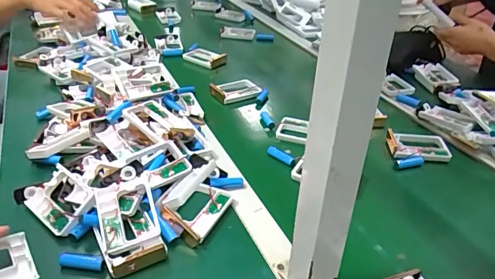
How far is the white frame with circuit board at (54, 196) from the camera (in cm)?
54.5
